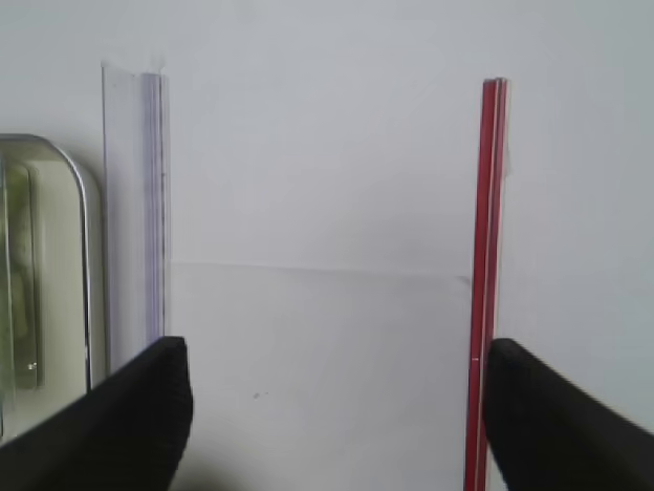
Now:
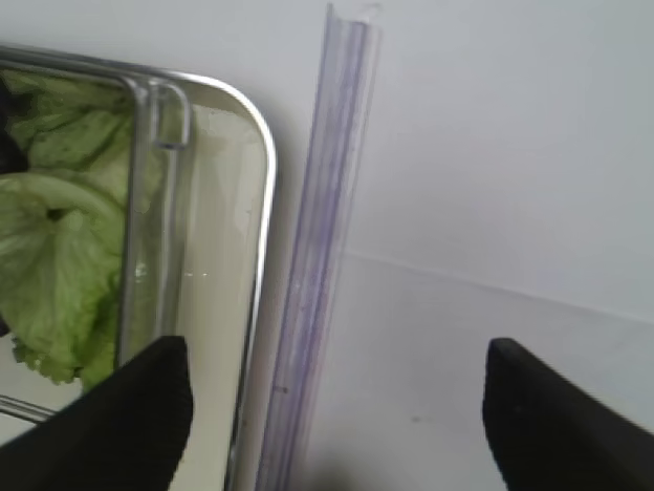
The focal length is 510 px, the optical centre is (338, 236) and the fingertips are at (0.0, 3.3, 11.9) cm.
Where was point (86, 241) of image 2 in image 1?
out of view
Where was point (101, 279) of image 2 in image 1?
out of view
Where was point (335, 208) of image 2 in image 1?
[156, 224]
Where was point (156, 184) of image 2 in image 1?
out of view
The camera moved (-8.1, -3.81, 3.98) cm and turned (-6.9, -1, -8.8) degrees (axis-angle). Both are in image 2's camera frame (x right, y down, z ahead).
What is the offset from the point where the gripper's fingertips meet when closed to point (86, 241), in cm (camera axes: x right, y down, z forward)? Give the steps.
In image 1: out of view, so can't triangulate
Depth ≈ 20.3 cm
Right of the camera = (x - centre x) × depth / focal length = (86 - 338) × 20.3 / 510 = -10.0 cm
Down from the camera = (y - centre y) × depth / focal length = (241 - 236) × 20.3 / 510 = 0.2 cm
From the fingertips = (right, down, depth) - fingertips = (-10.0, 0.2, 20.3) - (0.0, 3.3, 11.9) = (-10.0, -3.1, 8.4) cm
Between the fingers? no
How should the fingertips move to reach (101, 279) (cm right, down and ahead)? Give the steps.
In image 1: out of view, so can't triangulate
Depth ≈ 20.5 cm
Right of the camera = (x - centre x) × depth / focal length = (101 - 338) × 20.5 / 510 = -9.5 cm
Down from the camera = (y - centre y) × depth / focal length = (279 - 236) × 20.5 / 510 = 1.7 cm
From the fingertips = (right, down, depth) - fingertips = (-9.5, 1.7, 20.5) - (0.0, 3.3, 11.9) = (-9.5, -1.6, 8.6) cm
Between the fingers? no
